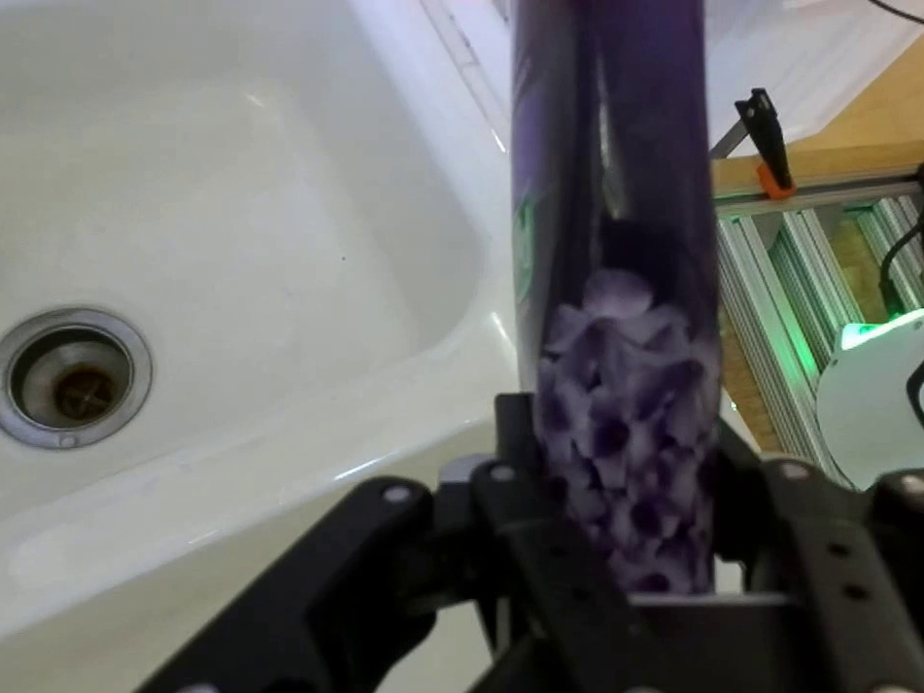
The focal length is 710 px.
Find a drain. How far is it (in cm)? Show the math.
Pixel: (67, 377)
Endpoints: (68, 309), (68, 448)
Apparent size = 448 - 309 = 139 px
True size ≈ 10.8 cm
Distance = focal length · true size / apparent size = 710 · 10.8 / 139 = 55.2 cm
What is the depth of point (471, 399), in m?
0.43
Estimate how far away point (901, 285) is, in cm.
67.7
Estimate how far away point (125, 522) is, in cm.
36.6
